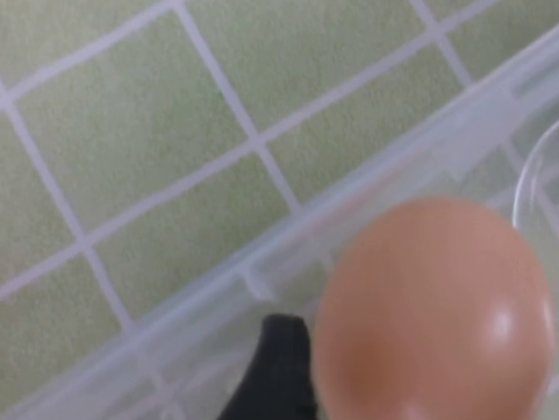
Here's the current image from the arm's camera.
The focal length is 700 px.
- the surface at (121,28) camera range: 18 cm
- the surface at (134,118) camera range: 18 cm
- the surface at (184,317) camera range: 17 cm
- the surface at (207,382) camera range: 17 cm
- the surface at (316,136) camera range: 17 cm
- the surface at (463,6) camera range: 18 cm
